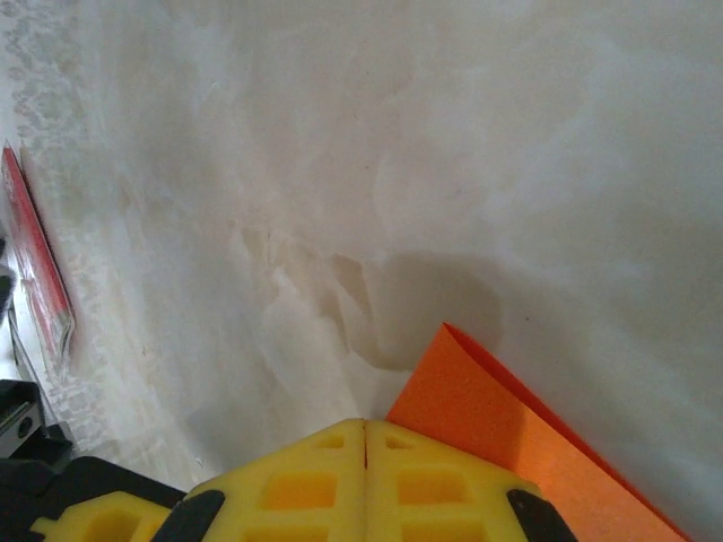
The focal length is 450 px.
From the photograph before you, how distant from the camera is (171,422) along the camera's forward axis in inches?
7.43

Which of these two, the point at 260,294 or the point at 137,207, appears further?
the point at 137,207

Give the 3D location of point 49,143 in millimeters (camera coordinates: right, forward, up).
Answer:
(-186, 261, 79)

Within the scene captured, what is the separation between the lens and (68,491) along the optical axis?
0.106 metres

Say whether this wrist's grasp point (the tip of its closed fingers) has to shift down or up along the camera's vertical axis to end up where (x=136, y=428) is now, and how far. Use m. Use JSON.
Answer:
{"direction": "down", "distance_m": 0.044}

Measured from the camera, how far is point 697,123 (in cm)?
4.9

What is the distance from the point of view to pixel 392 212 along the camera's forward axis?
0.269 feet

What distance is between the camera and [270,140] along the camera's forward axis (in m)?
0.105

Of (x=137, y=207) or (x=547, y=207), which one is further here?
(x=137, y=207)

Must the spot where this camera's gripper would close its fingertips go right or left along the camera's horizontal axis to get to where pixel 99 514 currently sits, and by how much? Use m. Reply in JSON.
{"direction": "left", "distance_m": 0.063}

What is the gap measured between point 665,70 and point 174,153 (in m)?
0.134

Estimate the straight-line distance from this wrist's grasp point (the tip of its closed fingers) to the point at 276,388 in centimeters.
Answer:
3.8

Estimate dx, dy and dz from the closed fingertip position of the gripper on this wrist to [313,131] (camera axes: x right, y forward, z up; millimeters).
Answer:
(-11, 0, 66)

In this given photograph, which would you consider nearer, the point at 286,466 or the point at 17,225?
the point at 286,466

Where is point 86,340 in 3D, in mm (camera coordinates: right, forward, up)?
(-171, 274, -40)

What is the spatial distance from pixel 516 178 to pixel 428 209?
16 millimetres

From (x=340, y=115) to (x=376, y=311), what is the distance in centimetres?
3.9

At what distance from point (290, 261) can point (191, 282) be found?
5.9 centimetres

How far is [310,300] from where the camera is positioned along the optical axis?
4.11 inches

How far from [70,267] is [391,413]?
0.871 feet

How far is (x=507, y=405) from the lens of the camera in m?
0.069

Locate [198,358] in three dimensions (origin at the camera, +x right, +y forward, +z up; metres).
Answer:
(-0.058, 0.156, -0.029)

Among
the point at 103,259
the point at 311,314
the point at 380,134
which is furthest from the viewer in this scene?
the point at 103,259

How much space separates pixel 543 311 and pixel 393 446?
0.036 metres

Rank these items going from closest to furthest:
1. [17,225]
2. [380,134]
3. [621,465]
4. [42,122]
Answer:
1. [621,465]
2. [380,134]
3. [42,122]
4. [17,225]

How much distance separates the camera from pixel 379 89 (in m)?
0.079

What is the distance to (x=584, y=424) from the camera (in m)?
0.063
